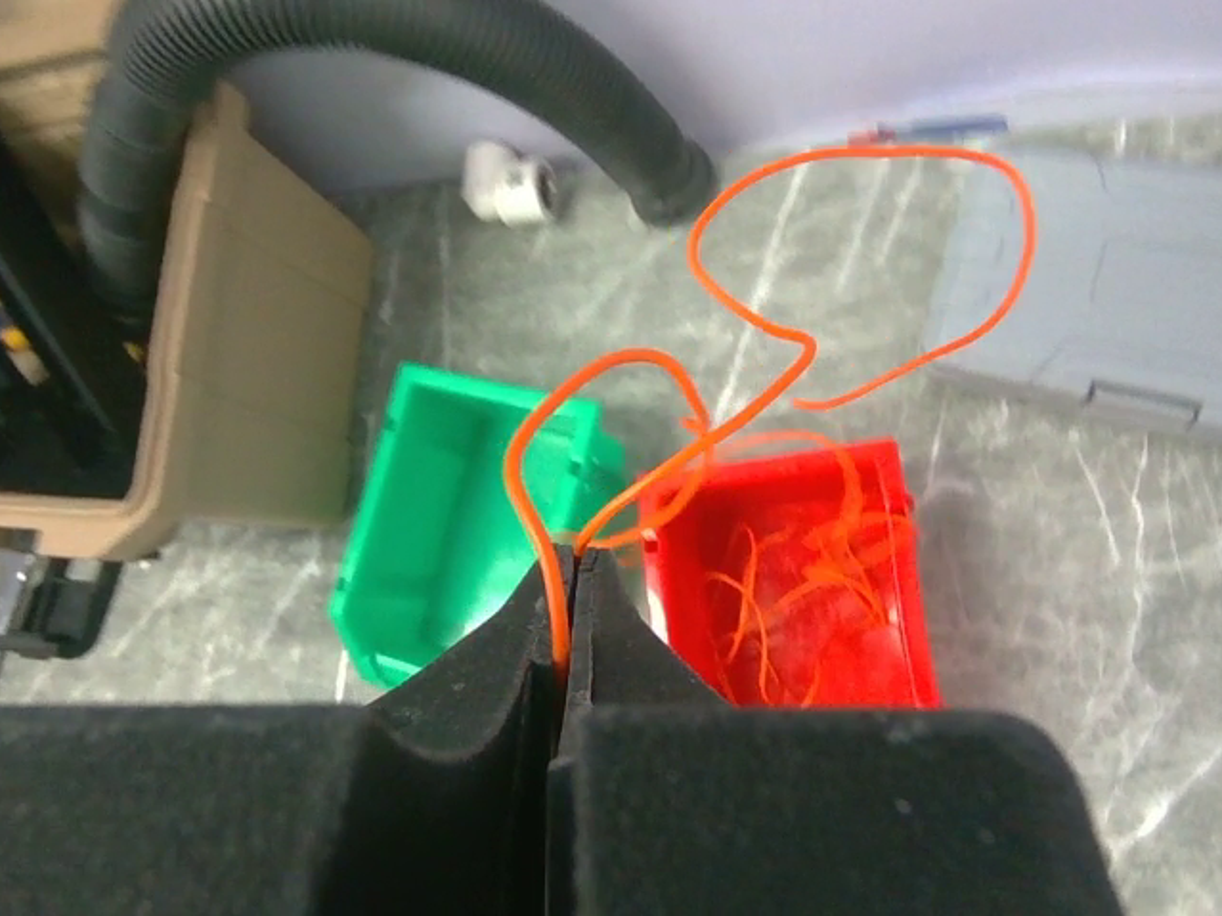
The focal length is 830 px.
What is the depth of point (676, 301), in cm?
49.3
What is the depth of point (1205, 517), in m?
0.386
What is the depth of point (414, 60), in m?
0.358
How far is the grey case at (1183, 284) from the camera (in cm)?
37.6
